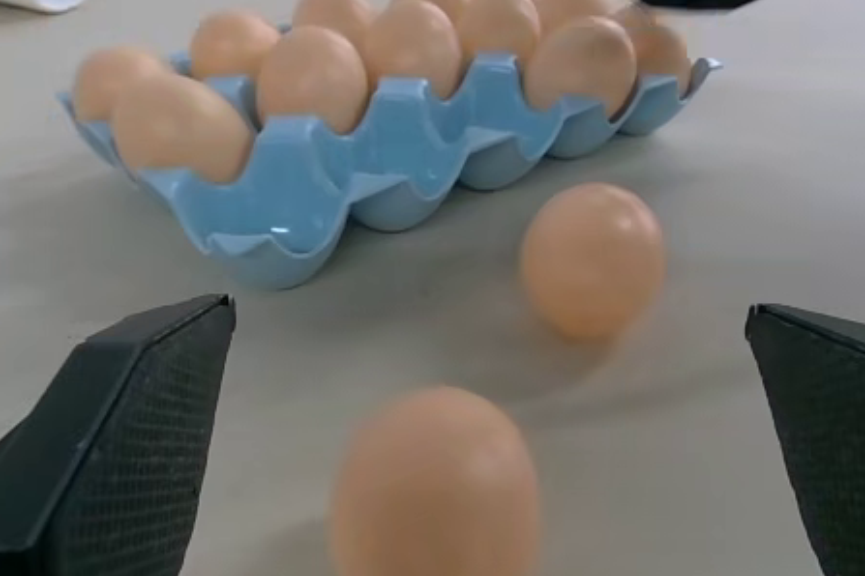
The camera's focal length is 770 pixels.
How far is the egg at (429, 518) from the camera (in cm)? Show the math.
Real span: about 3.8 cm
Endpoints: (329, 518), (540, 518)
Span in the image = 540 - 329 = 211 px
Depth = focal length * real span / span in the image = 770 * 3.8 / 211 = 13.9 cm
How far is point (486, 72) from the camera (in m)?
0.262
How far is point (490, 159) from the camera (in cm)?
26.4
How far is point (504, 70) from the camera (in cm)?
26.3
